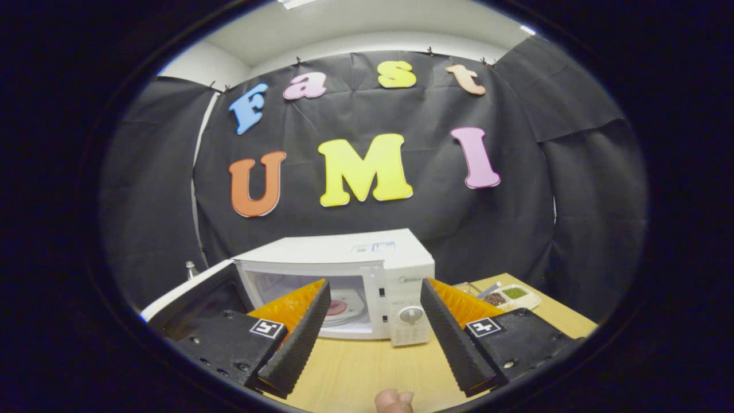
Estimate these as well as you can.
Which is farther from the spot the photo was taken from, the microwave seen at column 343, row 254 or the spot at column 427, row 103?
spot at column 427, row 103

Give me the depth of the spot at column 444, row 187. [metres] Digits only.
0.648

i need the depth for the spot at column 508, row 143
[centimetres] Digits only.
61.4

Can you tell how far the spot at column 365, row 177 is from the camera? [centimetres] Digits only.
67.4

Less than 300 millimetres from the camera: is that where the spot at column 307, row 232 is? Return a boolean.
false

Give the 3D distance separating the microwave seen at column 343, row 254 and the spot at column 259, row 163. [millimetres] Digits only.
603

